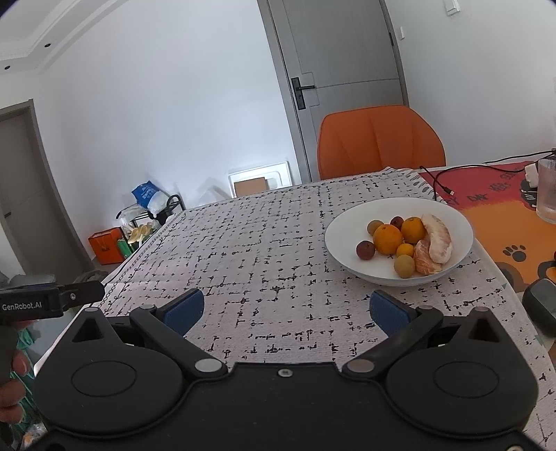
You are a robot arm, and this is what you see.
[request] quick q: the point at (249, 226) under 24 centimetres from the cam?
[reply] Nope
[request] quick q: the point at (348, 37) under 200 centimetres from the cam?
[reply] Yep
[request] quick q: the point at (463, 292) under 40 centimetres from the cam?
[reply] Yep
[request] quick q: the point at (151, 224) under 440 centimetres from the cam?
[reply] Yep
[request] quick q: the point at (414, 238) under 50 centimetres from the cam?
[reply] Yep
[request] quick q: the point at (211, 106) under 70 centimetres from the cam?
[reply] Nope
